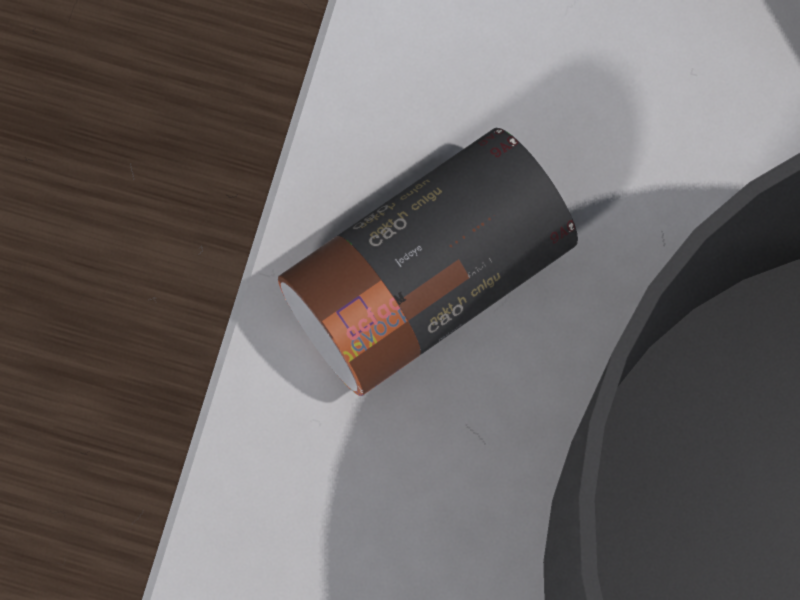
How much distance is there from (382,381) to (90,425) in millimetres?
874

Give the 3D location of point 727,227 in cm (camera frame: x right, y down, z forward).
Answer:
(6.5, -1.4, 49.2)

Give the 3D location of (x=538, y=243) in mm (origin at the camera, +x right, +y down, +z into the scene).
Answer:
(31, -13, 551)

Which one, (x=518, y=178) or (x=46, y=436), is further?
(x=46, y=436)

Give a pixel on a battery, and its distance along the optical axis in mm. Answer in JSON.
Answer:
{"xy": [429, 260], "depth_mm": 543}

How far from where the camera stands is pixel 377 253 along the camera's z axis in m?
0.54

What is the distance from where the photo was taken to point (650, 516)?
56.1cm

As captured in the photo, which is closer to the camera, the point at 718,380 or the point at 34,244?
the point at 718,380

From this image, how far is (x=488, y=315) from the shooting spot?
574mm

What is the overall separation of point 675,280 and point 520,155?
0.07 m

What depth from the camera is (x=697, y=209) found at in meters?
0.58

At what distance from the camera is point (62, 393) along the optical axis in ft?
4.63

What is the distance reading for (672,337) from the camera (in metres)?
0.57

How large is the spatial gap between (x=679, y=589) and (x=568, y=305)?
7.1 cm

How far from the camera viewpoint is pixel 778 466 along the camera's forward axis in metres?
0.56

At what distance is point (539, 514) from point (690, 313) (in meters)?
0.06

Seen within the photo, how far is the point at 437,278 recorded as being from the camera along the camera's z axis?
0.54 m

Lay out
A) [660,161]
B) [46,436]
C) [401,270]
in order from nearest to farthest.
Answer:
1. [401,270]
2. [660,161]
3. [46,436]
